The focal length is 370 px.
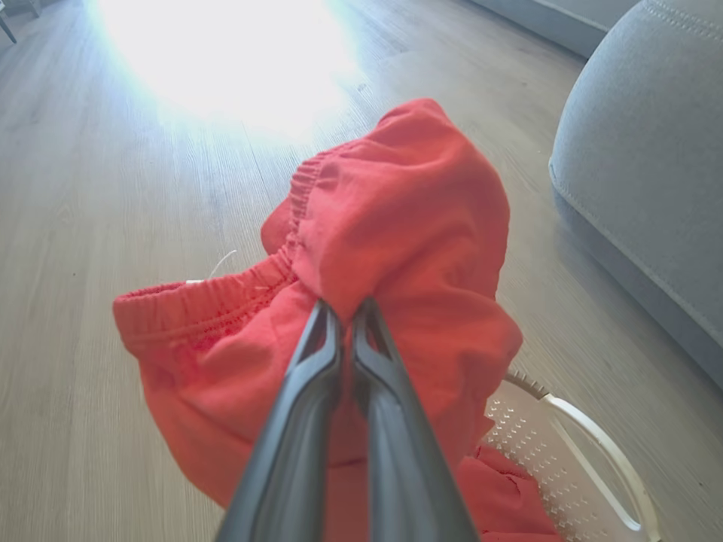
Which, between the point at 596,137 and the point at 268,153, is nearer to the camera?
the point at 596,137

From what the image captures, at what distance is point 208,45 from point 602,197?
4.738ft

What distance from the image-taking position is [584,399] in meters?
0.45

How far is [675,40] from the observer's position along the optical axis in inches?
12.80

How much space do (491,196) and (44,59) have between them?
2.21 m

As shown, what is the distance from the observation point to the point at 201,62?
1.24 meters

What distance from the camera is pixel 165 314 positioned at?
0.10 m

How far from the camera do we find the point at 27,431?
1.692 ft

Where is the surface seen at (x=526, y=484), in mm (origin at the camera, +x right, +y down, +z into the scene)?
(162, 211, 366)

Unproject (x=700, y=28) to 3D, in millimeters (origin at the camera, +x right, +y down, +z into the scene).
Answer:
(305, -218, 309)

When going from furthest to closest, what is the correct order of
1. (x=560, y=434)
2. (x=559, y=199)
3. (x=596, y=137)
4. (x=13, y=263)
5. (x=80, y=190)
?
(x=80, y=190) → (x=13, y=263) → (x=559, y=199) → (x=596, y=137) → (x=560, y=434)

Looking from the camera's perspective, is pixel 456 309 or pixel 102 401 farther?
pixel 102 401

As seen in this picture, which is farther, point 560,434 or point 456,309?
point 560,434

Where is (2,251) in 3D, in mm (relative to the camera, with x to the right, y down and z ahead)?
(-781, -41, 767)

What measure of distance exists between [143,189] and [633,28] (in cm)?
91.6

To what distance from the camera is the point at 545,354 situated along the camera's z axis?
1.615 feet

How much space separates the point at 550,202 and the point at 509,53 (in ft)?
1.92

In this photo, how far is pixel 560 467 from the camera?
0.33 m

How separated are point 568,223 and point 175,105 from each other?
1093 millimetres

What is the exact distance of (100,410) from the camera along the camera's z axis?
0.52 metres

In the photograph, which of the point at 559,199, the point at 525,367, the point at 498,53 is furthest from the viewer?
the point at 498,53

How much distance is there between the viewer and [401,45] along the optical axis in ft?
3.63
